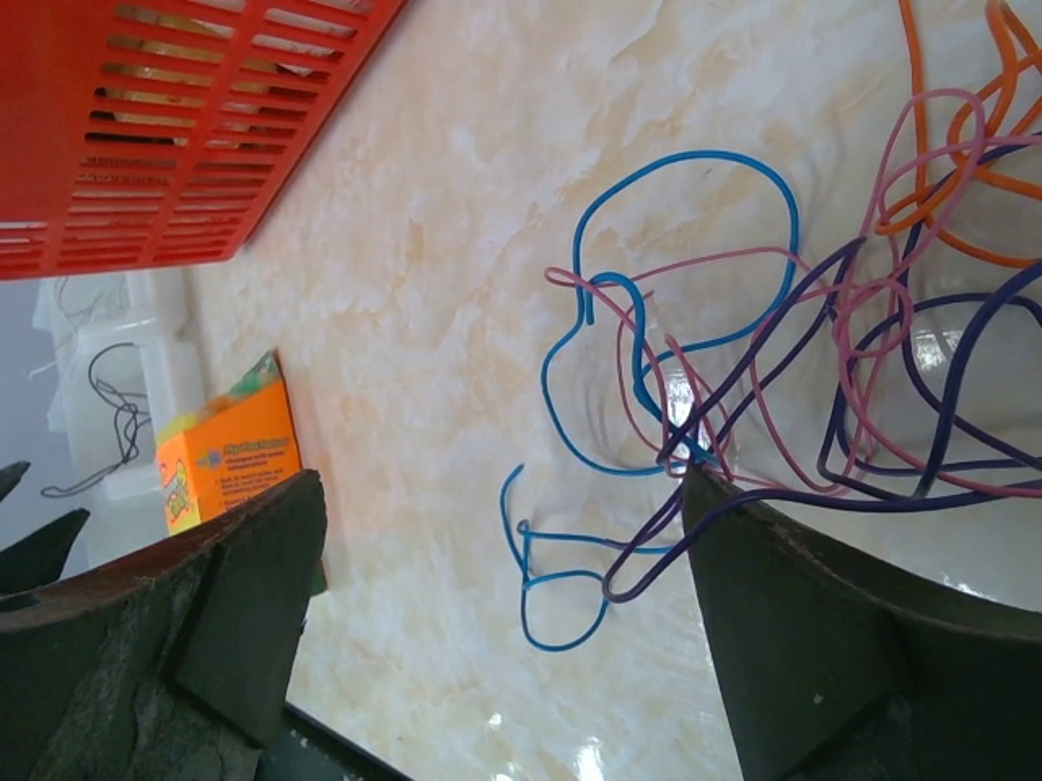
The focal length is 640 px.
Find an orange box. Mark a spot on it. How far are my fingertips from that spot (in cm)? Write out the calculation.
Where the fingertips would meet: at (504, 482), depth ≈ 14.9 cm
Orange box: at (215, 464), depth ≈ 37.2 cm
Ahead = object depth − fingertip depth = 37.2 − 14.9 = 22.3 cm
Right of the fingertips ≈ -17.5 cm
Down from the fingertips ≈ 2.0 cm
Straight-line distance = √(ahead² + right² + down²) = √(22.3² + (-17.5)² + 2.0²) = 28.4 cm
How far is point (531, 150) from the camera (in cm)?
23.5
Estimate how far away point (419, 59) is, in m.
0.278
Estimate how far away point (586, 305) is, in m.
0.223
